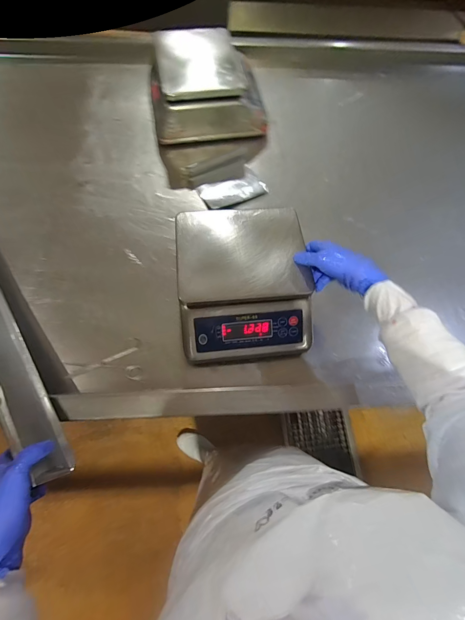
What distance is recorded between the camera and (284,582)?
150mm

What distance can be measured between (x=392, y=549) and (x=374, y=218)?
2.284ft

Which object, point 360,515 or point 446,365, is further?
point 446,365

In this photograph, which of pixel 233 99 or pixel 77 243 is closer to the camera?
pixel 77 243

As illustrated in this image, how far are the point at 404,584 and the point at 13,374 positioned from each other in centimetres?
51.0

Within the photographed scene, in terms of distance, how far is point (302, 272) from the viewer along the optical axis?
0.504m

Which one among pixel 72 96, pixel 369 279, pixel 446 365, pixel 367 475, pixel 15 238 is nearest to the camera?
pixel 446 365

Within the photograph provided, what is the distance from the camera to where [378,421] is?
4.099ft

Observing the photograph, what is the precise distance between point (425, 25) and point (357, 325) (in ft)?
6.031

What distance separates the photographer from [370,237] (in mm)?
696

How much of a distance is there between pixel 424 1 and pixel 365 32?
26.0cm

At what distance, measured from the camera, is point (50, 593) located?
3.167 ft

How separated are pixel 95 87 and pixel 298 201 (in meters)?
0.673

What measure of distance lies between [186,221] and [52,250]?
12.09 inches

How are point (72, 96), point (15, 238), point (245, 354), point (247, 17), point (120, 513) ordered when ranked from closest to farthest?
1. point (245, 354)
2. point (15, 238)
3. point (72, 96)
4. point (120, 513)
5. point (247, 17)

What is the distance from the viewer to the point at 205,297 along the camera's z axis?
1.599 feet

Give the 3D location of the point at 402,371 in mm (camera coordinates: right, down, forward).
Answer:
(220, 79, 387)

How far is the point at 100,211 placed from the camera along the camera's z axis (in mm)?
669

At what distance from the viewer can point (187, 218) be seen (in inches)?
21.23

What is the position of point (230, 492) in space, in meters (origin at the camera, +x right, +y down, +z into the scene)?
(-0.002, 0.232, 0.381)

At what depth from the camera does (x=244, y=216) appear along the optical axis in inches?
21.58

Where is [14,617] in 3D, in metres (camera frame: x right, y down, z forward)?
(-0.210, 0.296, 0.288)

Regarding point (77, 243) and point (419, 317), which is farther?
point (77, 243)
